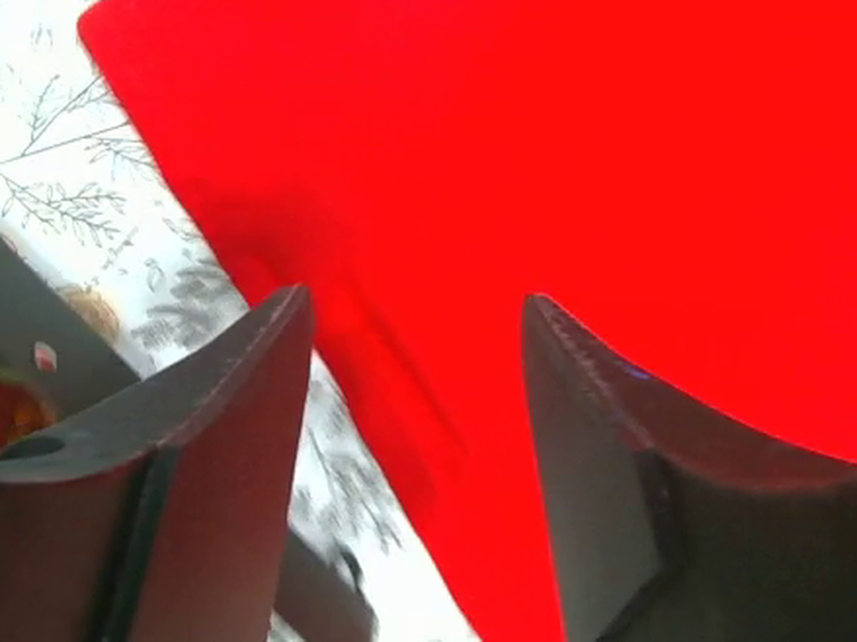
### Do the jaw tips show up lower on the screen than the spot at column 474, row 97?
Yes.

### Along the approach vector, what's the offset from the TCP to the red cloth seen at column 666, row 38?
14.5 centimetres or so.

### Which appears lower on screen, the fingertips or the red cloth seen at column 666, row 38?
The fingertips are lower in the 2D image.

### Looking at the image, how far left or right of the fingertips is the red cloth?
Close to 9.0 centimetres right.

